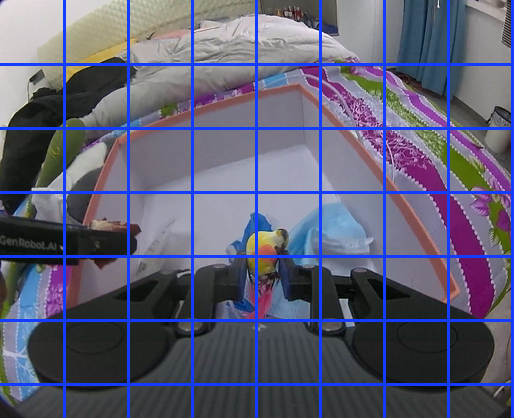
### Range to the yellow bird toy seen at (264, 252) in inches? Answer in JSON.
{"estimate_in": 5.4}

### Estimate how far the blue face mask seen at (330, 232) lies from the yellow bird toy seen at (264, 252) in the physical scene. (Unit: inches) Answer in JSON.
{"estimate_in": 4.8}

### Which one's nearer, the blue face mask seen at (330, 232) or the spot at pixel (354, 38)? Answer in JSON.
{"estimate": "blue face mask seen at (330, 232)"}

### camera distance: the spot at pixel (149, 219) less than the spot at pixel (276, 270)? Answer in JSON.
{"estimate": false}

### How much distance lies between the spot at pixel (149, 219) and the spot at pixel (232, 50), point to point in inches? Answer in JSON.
{"estimate_in": 24.8}

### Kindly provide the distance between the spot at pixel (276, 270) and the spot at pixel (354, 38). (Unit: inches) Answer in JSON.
{"estimate_in": 76.3}

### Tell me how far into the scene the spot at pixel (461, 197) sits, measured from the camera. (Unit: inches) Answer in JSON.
{"estimate_in": 11.0}

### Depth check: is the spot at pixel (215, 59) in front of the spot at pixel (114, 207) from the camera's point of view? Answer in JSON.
{"estimate": false}

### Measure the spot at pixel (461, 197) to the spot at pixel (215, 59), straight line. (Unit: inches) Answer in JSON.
{"estimate_in": 29.7}

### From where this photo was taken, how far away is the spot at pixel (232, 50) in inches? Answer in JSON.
{"estimate_in": 27.0}

